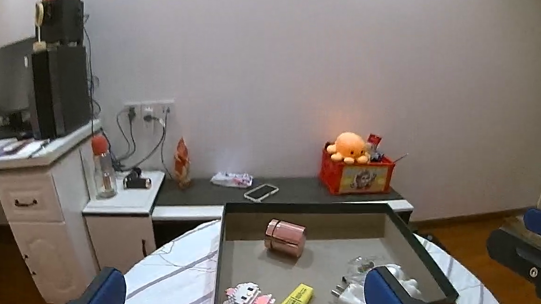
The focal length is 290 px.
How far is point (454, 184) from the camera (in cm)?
159.1
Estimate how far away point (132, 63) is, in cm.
116.6
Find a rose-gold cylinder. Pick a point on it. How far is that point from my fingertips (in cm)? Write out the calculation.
Where the fingertips would meet: at (241, 260), depth: about 13.1 cm
Rose-gold cylinder: at (287, 238), depth: about 39.7 cm
Forward = object depth - fingertip depth = 39.7 - 13.1 = 26.6 cm
Right of the fingertips: about 6.3 cm
Down from the fingertips: about 3.9 cm
Straight-line distance = sqrt(forward^2 + right^2 + down^2) = sqrt(26.6^2 + 6.3^2 + 3.9^2) = 27.6 cm
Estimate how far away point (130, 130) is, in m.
1.281
